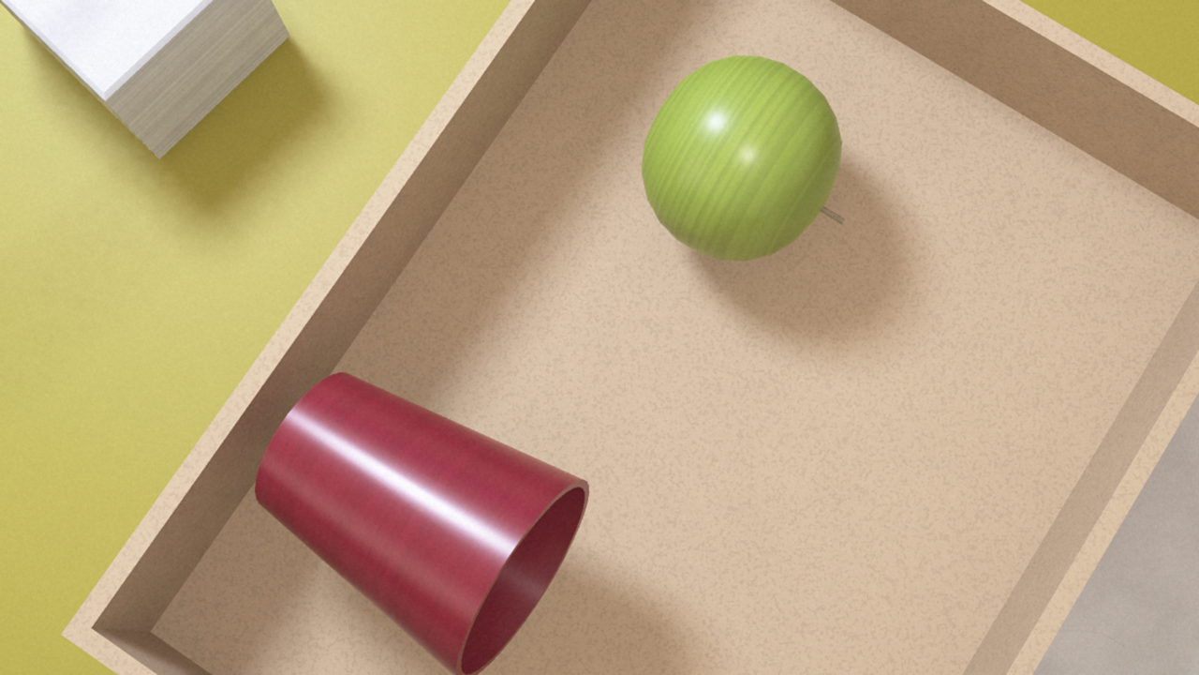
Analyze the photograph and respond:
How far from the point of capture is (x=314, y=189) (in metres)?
0.68

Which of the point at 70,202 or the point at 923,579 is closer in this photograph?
the point at 923,579

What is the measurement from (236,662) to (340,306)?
0.500 feet

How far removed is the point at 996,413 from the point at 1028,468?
26 mm

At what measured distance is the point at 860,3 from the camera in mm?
671

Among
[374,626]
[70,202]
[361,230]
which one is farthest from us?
[70,202]

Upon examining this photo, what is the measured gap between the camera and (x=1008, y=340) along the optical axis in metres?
0.65

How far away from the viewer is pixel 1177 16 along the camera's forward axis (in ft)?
2.25

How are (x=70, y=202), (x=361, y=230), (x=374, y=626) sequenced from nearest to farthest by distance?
(x=361, y=230) < (x=374, y=626) < (x=70, y=202)

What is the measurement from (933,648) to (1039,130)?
0.23 m

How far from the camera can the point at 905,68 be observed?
2.225 ft

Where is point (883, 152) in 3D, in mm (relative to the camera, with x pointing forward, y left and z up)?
(671, -123, 80)

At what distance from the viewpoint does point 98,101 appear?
0.69 metres

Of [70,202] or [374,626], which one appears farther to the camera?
[70,202]

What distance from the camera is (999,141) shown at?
2.201ft

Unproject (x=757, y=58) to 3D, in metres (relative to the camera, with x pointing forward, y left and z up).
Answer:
(0.612, -0.062, 0.110)

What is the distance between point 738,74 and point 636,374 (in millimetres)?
134

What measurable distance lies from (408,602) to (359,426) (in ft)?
0.22

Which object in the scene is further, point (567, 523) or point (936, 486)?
point (936, 486)

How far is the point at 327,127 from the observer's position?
68.2 cm

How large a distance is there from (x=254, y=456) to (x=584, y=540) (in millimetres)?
138

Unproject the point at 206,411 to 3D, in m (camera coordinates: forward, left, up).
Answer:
(0.657, 0.166, -0.031)

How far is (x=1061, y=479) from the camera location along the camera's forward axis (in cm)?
64.1
